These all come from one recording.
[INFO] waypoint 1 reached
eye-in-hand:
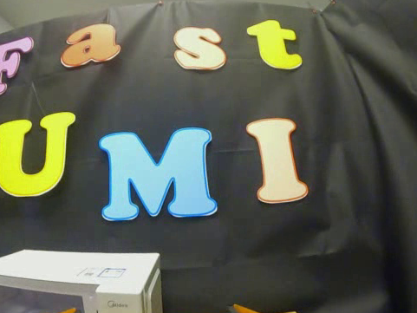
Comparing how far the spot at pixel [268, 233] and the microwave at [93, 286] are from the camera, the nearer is the microwave at [93, 286].
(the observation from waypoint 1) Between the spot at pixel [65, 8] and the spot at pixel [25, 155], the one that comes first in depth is the spot at pixel [25, 155].
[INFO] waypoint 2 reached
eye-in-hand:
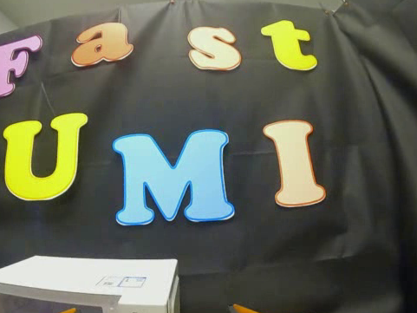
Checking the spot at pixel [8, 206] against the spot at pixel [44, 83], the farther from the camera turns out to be the spot at pixel [44, 83].
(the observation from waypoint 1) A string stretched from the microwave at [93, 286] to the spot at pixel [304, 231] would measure 0.635 meters.
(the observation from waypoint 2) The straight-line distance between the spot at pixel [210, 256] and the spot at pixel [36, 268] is 0.479 meters.
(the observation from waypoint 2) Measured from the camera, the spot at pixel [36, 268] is 0.508 meters away.
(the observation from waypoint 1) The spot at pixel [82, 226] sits 0.755 meters from the camera.
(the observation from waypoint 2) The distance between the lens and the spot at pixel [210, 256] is 0.747 meters.
